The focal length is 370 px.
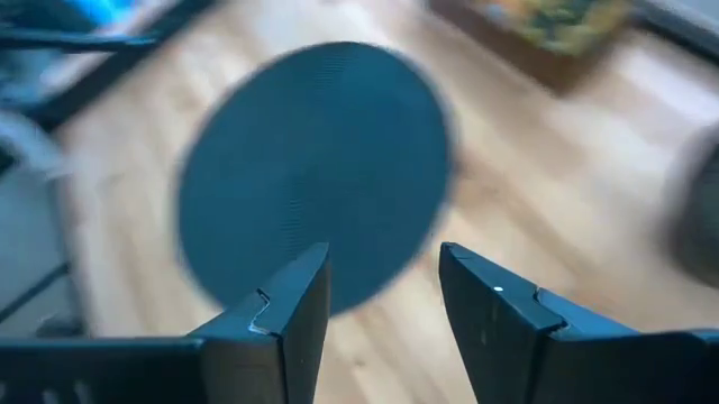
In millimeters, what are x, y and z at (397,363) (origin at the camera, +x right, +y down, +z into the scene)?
(36, 148, 334)

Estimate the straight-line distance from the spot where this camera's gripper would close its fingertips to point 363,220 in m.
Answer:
0.288

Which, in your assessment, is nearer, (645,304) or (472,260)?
(472,260)

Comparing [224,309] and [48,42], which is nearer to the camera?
[224,309]

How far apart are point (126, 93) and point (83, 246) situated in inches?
10.75

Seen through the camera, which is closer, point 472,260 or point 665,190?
point 472,260

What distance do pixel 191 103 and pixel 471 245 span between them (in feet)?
1.515

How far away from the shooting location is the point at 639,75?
0.362 m

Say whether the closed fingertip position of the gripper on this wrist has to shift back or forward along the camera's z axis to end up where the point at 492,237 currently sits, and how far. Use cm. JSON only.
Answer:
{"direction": "forward", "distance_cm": 24.0}

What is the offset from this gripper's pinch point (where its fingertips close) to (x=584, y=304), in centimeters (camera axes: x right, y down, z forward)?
(18.0, 6.8, 19.7)

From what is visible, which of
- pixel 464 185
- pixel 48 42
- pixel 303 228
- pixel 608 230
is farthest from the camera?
pixel 48 42

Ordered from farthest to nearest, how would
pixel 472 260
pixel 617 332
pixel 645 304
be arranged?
pixel 645 304 → pixel 472 260 → pixel 617 332

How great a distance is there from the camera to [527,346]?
64mm

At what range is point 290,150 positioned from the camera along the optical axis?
463 mm

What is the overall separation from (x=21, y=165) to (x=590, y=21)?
2.829ft

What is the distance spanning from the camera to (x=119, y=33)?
62.8 centimetres

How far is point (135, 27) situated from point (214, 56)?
0.597 ft

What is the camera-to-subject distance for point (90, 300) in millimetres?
477

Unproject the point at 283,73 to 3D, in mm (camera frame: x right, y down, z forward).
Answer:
(-106, -182, 520)

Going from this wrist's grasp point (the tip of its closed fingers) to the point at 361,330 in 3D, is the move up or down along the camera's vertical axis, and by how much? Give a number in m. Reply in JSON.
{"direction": "down", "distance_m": 0.107}

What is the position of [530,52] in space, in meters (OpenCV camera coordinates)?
(0.178, -0.154, 0.376)

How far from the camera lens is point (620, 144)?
0.344 metres

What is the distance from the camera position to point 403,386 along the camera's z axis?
1.067ft

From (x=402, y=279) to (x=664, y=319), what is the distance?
21.2 cm

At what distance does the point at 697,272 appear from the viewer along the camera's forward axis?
28.8cm

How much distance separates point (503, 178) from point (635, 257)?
128 millimetres

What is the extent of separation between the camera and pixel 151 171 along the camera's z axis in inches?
20.95
